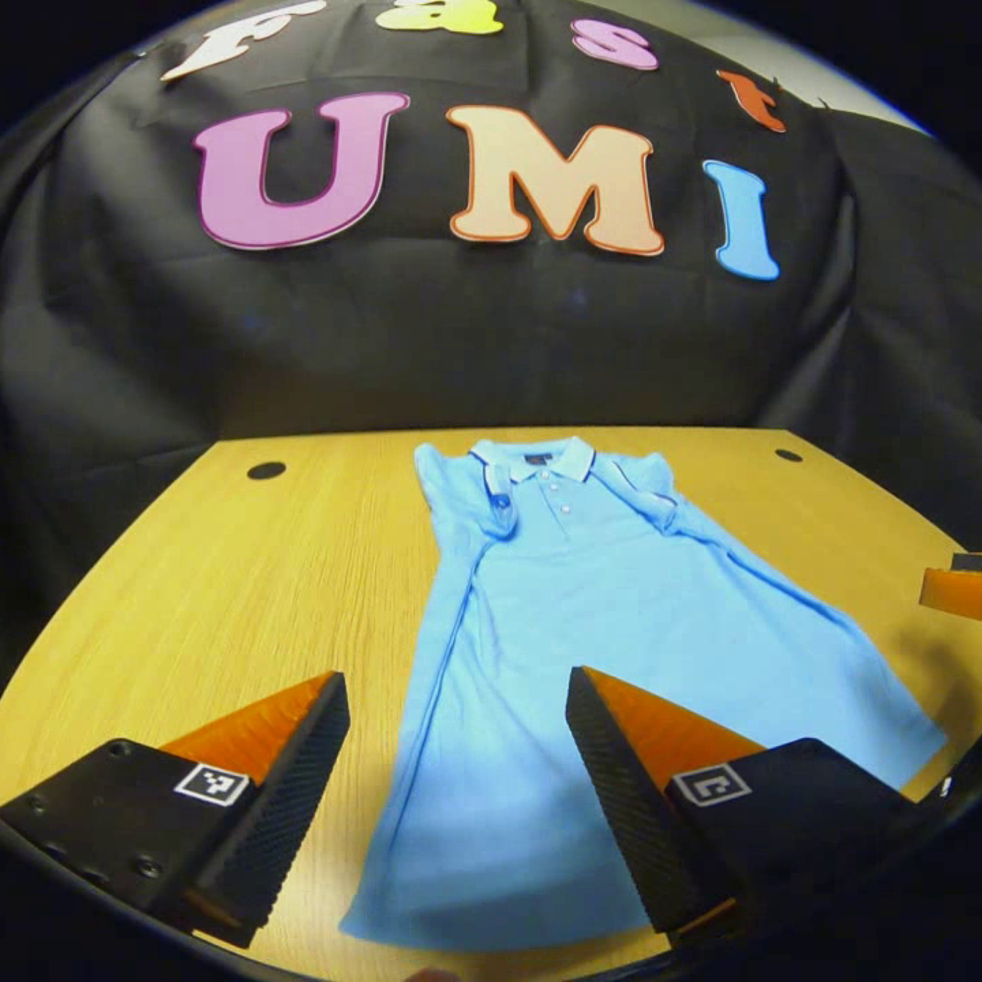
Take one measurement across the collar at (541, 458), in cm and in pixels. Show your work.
True span: about 14.1 cm
Opposite edges: (480, 460), (594, 458)
Span in the image = sqrt((594 - 480)^2 + (460 - 458)^2) = 114 px
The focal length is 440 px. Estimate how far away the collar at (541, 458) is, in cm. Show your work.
Distance = focal length * true span / span in the image = 440 * 14.1 / 114 = 54.4 cm
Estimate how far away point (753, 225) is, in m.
0.485
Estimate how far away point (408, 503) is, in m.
0.438
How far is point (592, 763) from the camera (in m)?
0.102
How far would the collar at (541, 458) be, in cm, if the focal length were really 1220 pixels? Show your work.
Distance = focal length * true span / span in the image = 1220 * 14.1 / 114 = 150.9 cm
